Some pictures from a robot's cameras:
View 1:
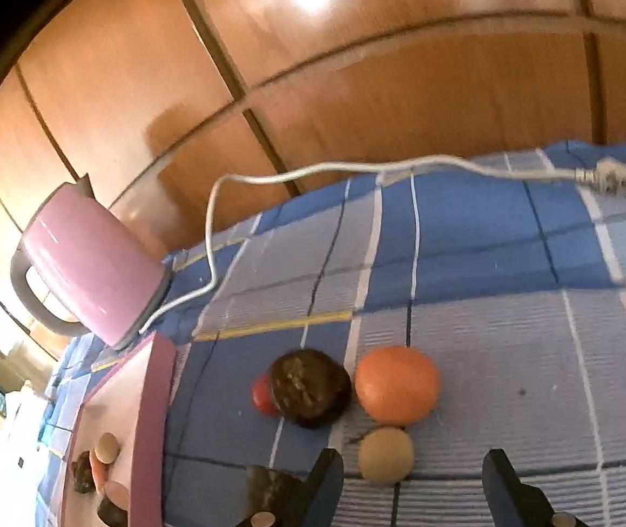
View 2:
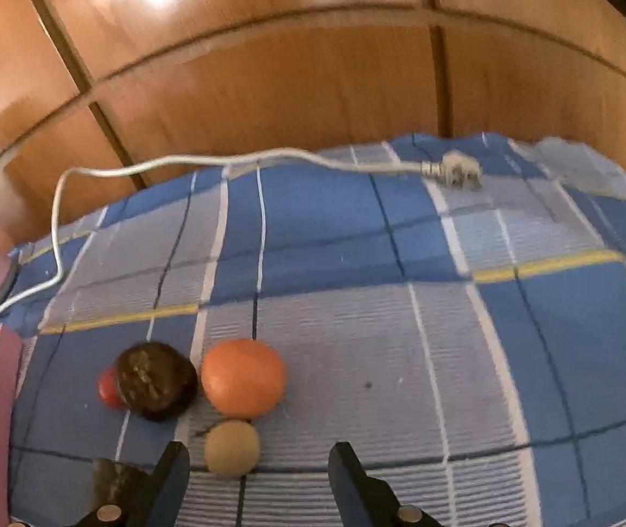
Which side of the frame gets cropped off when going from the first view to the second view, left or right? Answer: left
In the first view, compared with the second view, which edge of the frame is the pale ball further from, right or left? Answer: left
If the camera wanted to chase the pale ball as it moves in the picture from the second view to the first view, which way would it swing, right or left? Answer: right
